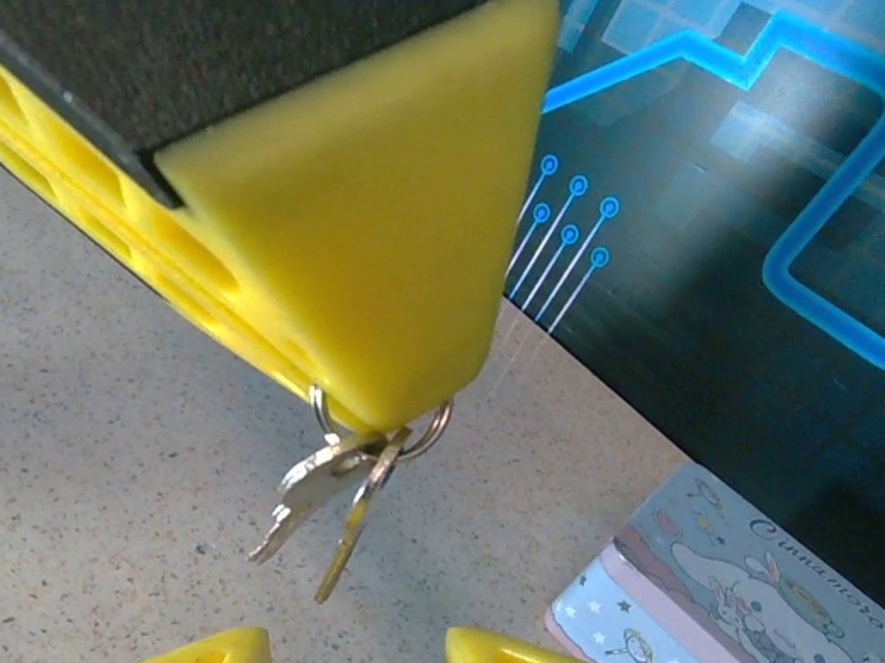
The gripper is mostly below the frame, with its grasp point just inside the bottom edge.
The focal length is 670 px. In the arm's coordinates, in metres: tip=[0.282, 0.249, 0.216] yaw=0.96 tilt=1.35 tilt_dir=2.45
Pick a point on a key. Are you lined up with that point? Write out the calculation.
Key: at (400, 436)
Where the gripper would land if it went straight down: below the image
Gap right in the image ≈ -0.008 m
Gap up in the image ≈ 0.005 m
Image right, in the arm's axes = (cos(yaw), sin(yaw)) = (cos(0.96), sin(0.96)) = (0.574, 0.819)
Image up, in the arm's axes = (-sin(yaw), cos(yaw)) = (-0.819, 0.574)
Move = gap right × image right + gap up × image up = -0.008 × (0.574, 0.819) + 0.005 × (-0.819, 0.574) = (-0.009, -0.004) m
Goal = tip + move = (0.282, 0.249) + (-0.009, -0.004) = (0.273, 0.245) m
Length of the move = √((-0.009)² + (-0.004)²) = 0.010 m
Lined up (within 0.02 m)? 0.010 < 0.02, so yes
